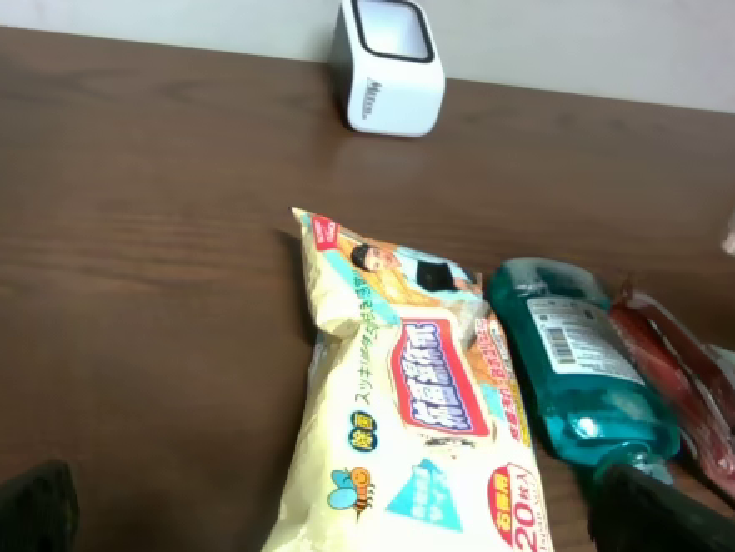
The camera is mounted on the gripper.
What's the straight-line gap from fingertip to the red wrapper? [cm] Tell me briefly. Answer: Looks like 29.1 cm.
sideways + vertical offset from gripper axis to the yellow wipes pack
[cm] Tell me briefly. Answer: Go 3.1 cm to the right and 7.9 cm down.
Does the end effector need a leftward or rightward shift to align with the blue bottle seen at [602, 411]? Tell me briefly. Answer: From what I can see, right.
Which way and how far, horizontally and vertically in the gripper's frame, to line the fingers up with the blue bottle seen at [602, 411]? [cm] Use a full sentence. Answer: It's 13.5 cm to the right and 9.4 cm down in the gripper's frame.
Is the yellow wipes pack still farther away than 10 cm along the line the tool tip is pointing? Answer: Nope.
